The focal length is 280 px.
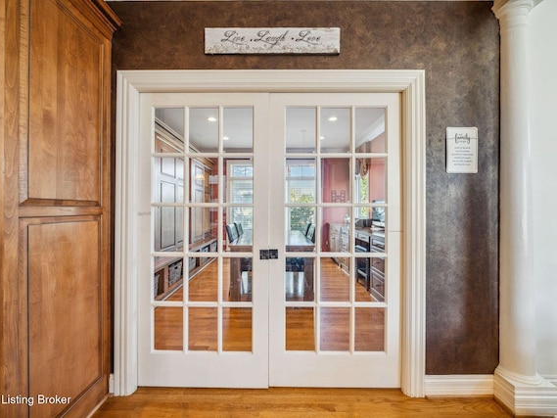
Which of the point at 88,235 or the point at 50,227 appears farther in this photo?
the point at 88,235

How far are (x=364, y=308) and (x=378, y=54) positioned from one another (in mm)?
1722

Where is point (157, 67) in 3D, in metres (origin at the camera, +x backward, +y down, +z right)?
(-1.85, -0.93, -0.80)

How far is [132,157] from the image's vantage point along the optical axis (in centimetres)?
186

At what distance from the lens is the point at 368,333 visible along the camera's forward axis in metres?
2.04

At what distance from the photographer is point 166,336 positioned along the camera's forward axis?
2007 mm

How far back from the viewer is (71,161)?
4.94 ft

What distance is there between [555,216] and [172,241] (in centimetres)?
254

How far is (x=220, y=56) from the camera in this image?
72.8 inches

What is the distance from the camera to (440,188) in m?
1.87

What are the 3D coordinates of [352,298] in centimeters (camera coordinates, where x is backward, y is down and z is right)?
(-191, 60, 50)

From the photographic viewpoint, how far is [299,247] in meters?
1.95

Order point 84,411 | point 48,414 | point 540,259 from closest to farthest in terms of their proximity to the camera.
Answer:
point 48,414 < point 84,411 < point 540,259

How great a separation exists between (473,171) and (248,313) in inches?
70.2

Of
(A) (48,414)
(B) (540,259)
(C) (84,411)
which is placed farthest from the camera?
(B) (540,259)

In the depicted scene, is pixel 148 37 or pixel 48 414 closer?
pixel 48 414

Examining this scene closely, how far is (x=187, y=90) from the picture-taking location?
6.16ft

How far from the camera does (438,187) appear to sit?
1865 millimetres

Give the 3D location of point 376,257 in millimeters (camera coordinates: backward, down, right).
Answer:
(-1928, 331, 661)

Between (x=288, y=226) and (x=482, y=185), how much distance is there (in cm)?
129

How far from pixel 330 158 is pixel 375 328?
1.24 meters

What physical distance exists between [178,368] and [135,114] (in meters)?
1.73
